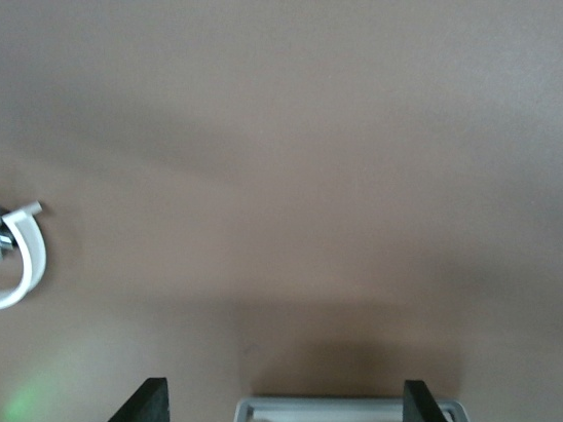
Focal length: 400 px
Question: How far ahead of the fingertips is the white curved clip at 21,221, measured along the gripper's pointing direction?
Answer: 22.8 cm

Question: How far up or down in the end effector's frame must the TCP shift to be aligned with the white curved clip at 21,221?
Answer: 7.1 cm up

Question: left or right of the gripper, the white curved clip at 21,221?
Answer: left

